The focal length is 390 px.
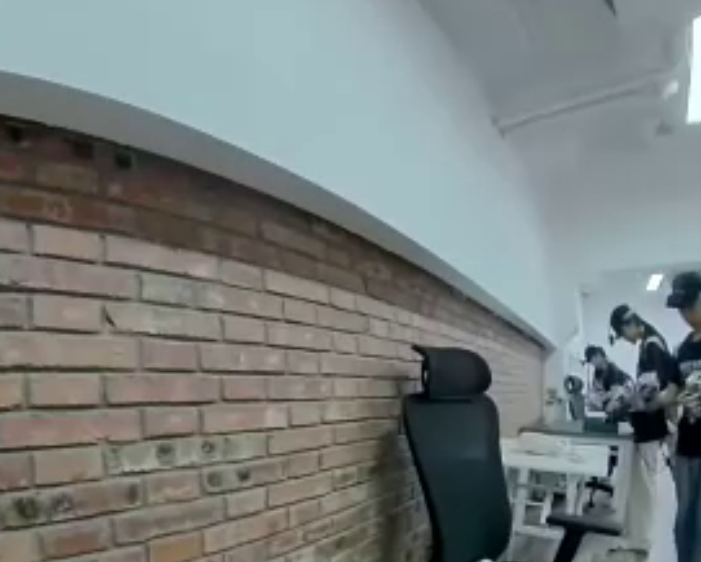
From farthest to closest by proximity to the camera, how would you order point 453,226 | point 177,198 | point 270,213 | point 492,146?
1. point 492,146
2. point 453,226
3. point 270,213
4. point 177,198

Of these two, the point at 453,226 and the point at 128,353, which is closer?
the point at 128,353

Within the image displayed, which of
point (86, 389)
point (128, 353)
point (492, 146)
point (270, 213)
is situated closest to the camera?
point (86, 389)

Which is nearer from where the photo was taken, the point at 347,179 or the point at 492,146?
the point at 347,179

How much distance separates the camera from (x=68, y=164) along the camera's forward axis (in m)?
0.547

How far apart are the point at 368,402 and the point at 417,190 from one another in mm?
651

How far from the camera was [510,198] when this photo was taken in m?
2.732

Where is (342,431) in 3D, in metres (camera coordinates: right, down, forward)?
(-0.003, 0.382, 1.006)

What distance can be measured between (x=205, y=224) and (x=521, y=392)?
9.195ft

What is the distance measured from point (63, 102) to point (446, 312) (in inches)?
61.65

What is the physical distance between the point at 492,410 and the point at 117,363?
4.102 ft

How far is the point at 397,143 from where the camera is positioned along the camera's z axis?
4.139 ft

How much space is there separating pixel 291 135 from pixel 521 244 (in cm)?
229.4

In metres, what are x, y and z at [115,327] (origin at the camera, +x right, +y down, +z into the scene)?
(-0.362, 0.056, 0.544)

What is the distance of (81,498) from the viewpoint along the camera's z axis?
0.413 meters

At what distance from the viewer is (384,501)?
113.9 cm

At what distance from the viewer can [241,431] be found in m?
0.716

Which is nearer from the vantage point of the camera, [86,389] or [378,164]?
[86,389]

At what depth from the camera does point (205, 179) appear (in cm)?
79.2

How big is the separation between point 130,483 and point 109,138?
57.5cm

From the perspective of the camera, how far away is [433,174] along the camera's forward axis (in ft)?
4.850

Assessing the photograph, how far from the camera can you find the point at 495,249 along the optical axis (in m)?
2.063

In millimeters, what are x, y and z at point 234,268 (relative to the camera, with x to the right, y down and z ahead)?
(-229, -33, 800)
